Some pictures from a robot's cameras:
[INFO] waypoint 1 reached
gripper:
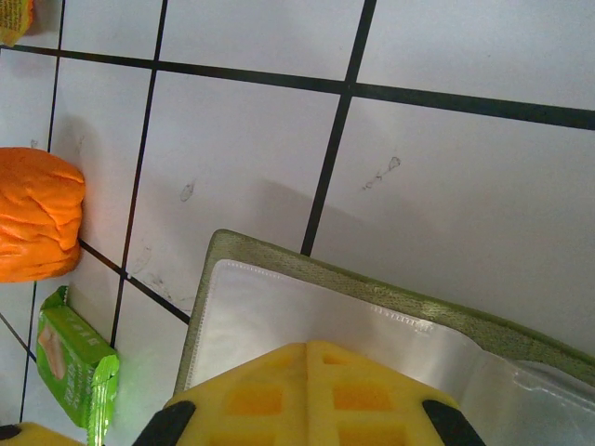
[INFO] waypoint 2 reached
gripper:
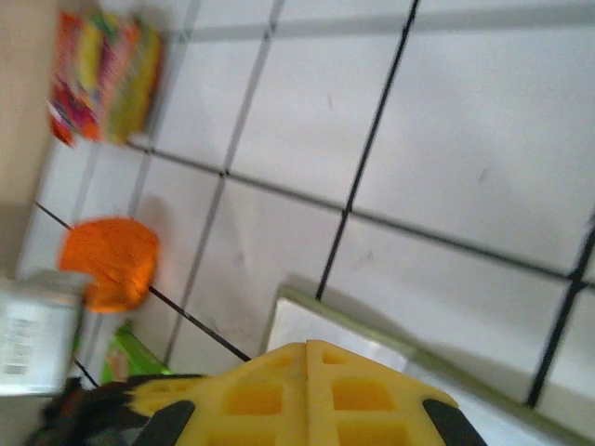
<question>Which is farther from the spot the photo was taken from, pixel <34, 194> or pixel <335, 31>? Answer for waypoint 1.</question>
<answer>Pixel <34, 194> lies farther out.</answer>
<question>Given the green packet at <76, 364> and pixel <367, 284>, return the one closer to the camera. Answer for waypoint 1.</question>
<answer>Pixel <367, 284> is in front.</answer>
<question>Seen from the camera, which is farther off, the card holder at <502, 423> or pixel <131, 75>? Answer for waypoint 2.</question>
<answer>Probably pixel <131, 75>.</answer>
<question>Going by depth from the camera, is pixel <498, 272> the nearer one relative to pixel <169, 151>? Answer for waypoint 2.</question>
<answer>Yes.</answer>
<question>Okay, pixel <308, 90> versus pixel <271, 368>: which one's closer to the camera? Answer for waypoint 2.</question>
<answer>Should be pixel <271, 368>.</answer>
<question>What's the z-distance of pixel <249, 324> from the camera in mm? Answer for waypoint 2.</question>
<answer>The depth is 218 millimetres.</answer>
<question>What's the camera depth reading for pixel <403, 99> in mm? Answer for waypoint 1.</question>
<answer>99 millimetres or so.</answer>
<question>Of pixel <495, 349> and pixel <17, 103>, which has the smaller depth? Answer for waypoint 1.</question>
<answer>The nearer one is pixel <495, 349>.</answer>
